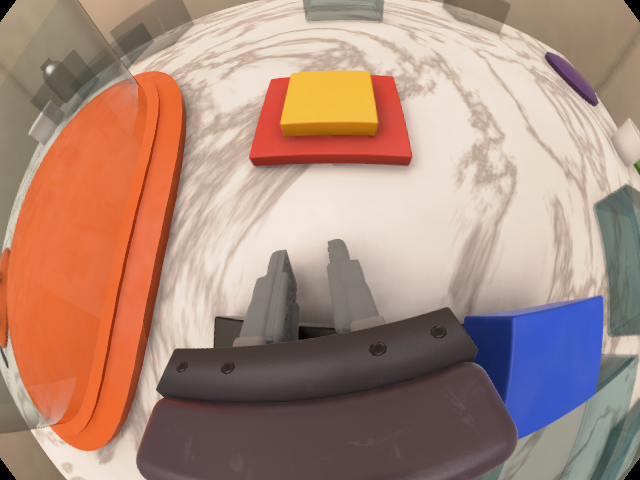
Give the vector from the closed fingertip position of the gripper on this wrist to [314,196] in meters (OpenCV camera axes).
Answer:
(0.001, -0.051, 0.034)

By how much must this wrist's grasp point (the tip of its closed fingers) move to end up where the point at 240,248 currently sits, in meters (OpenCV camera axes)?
(-0.058, -0.009, 0.027)

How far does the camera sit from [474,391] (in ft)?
0.117

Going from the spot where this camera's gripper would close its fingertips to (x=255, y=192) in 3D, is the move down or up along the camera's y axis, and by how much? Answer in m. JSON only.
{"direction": "up", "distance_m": 0.056}

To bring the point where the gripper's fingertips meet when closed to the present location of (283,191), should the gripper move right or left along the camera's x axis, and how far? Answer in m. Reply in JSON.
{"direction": "left", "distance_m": 0.025}

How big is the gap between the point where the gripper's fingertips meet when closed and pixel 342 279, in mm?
51

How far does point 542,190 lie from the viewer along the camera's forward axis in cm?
17.0

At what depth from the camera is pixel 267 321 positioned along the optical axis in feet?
0.291

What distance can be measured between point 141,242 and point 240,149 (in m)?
0.131

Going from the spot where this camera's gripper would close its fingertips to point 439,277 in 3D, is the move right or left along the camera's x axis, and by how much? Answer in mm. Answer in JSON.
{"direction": "right", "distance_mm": 96}

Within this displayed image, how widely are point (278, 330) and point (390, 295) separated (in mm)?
101

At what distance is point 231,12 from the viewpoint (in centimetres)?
37.6

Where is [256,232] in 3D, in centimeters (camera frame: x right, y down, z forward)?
(-5.1, -0.6, 18.2)

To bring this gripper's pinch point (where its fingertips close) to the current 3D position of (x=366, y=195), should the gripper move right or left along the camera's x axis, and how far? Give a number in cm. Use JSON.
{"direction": "right", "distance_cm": 4.3}

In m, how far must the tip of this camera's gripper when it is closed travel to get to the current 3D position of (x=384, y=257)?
0.056

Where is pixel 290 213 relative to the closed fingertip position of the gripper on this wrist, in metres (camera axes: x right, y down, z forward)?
(-0.018, -0.037, 0.032)

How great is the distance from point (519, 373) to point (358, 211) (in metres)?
0.154

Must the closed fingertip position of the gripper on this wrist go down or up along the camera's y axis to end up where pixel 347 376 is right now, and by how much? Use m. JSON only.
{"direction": "down", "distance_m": 0.018}

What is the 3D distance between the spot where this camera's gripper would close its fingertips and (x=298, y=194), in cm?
6.5

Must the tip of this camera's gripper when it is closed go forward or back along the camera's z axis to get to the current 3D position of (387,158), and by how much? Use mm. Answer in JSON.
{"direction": "forward", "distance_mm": 27}
